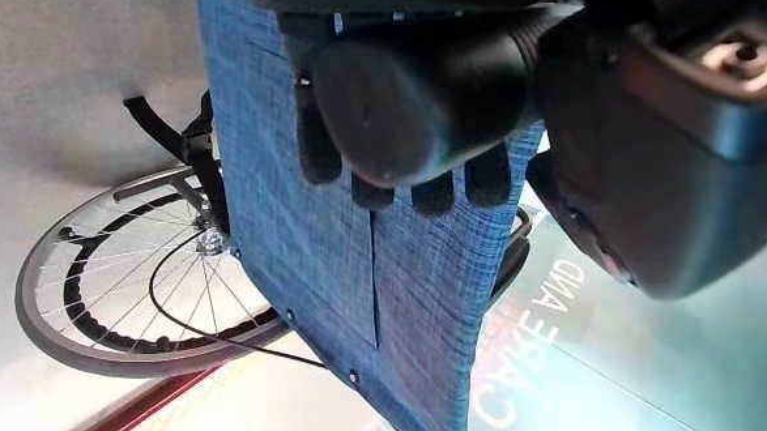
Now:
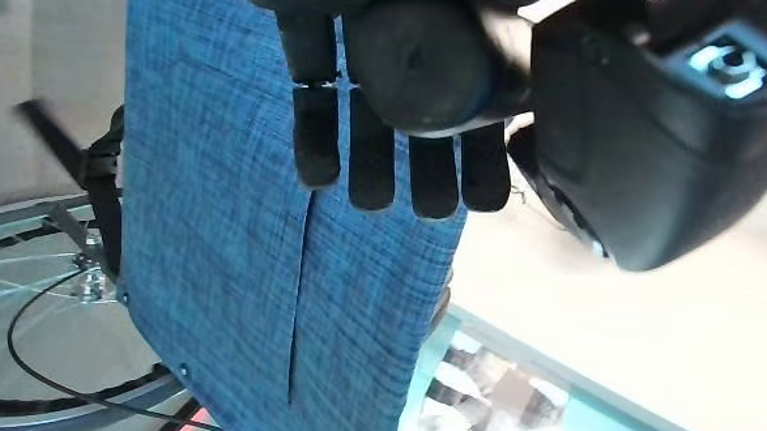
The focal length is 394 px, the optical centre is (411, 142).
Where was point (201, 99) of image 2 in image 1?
[268, 84]
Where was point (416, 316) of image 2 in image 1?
[475, 287]
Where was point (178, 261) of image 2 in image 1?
[272, 226]
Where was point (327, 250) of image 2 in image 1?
[391, 220]
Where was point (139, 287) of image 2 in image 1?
[245, 245]
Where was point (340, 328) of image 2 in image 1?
[409, 291]
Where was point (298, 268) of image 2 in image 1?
[369, 235]
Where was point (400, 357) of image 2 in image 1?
[463, 321]
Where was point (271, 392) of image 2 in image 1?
[361, 336]
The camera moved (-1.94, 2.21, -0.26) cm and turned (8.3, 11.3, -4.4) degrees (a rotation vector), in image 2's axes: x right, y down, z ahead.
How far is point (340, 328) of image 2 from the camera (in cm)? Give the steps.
Same point in image 1: (409, 291)
Lens distortion: small
Without the rotation = (409, 291) rotated by (-8.3, -11.3, 4.4) degrees = (312, 362)
Parallax in y = 362 - 328 = 34 px
Pixels from centre = 362 - 142 = 220 px
Depth = (focal length · move down - pixels from centre · move ahead) / parallax = (394 · 2.21 - 220 · (-0.26)) / 34 = (870.74 - (-57.2)) / 34 = 927.94 / 34 = 27.3 cm
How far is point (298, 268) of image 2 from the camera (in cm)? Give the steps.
Same point in image 1: (369, 235)
Lens distortion: small
Without the rotation = (369, 235) rotated by (-8.3, -11.3, 4.4) degrees = (273, 297)
Parallax in y = 297 - 268 = 29 px
Pixels from centre = 297 - 142 = 155 px
Depth = (focal length · move down - pixels from centre · move ahead) / parallax = (394 · 2.21 - 155 · (-0.26)) / 29 = (870.74 - (-40.3)) / 29 = 911.04 / 29 = 31.4 cm
